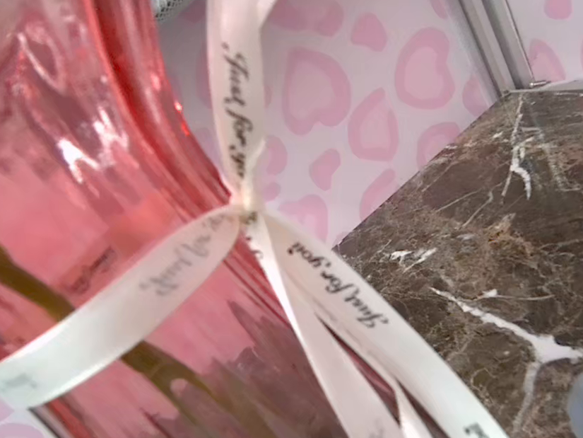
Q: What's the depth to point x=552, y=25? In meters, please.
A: 0.435 meters.
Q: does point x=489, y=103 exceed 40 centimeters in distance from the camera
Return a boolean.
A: True
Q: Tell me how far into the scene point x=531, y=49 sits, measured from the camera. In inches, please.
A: 18.5 inches.
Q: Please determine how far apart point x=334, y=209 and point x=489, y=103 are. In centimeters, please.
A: 19.4 centimeters.
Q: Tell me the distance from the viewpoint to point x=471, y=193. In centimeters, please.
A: 38.1 centimeters.
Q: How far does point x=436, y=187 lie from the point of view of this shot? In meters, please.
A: 0.428 meters.
